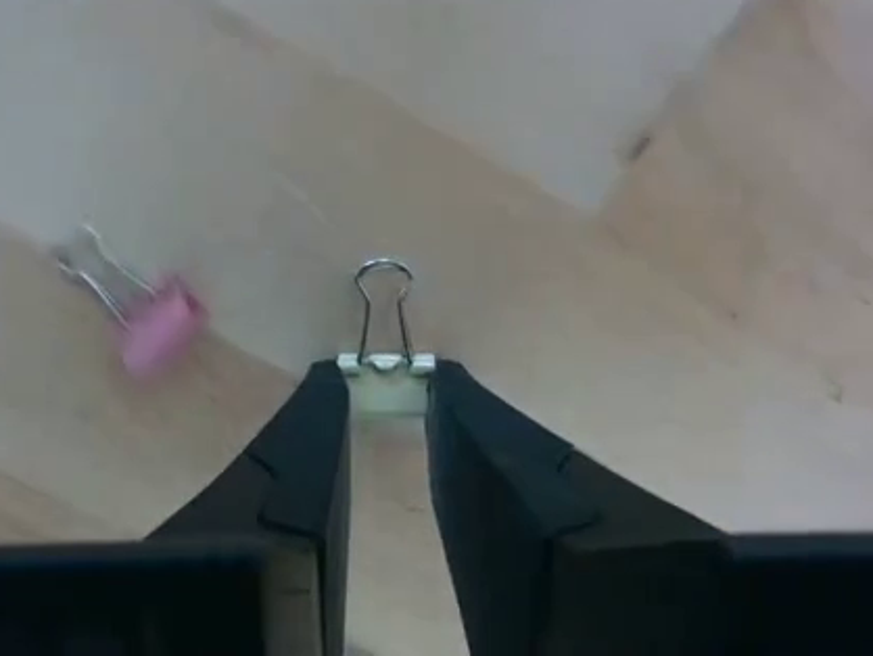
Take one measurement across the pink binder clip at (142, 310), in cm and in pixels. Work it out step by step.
Real span ≈ 2.7 cm
Edge pixels: (78, 229), (178, 355)
Span in the image = sqrt((178 - 78)^2 + (355 - 229)^2) = 161 px
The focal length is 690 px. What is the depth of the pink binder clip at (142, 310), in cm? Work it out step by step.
Distance from the camera = focal length * real span / span in the image = 690 * 2.7 / 161 = 11.6 cm
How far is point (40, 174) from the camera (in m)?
0.11
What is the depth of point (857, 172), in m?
0.10
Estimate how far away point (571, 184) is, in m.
0.10
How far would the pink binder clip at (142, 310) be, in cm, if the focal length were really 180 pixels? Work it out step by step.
Distance from the camera = focal length * real span / span in the image = 180 * 2.7 / 161 = 3.0 cm
